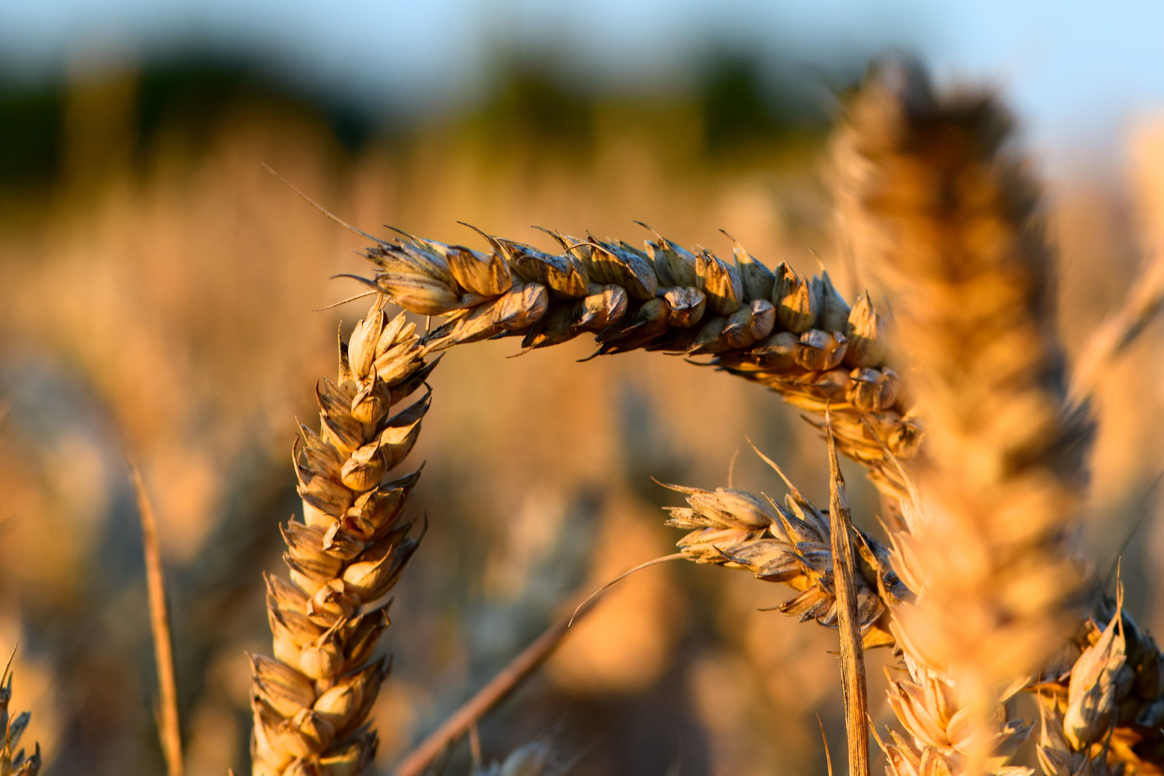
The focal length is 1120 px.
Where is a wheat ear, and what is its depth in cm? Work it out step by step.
Pixel: (668, 320)
Edges: (370, 250), (897, 376)
Size in the image = sqrt((897 - 370)^2 + (376 - 250)^2) = 542 px
Physical size ≈ 6.6 cm
Depth = focal length * physical size / size in the image = 1120 * 6.6 / 542 = 13.6 cm
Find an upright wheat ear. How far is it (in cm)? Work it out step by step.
Pixel: (973, 372)
Edges: (917, 70), (1019, 675)
Size in the image = sqrt((1019 - 917)^2 + (675 - 70)^2) = 614 px
Physical size ≈ 5.2 cm
Depth = focal length * physical size / size in the image = 1120 * 5.2 / 614 = 9.5 cm
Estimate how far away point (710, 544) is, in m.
0.141
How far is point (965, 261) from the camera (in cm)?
9.2
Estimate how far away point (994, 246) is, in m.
0.091
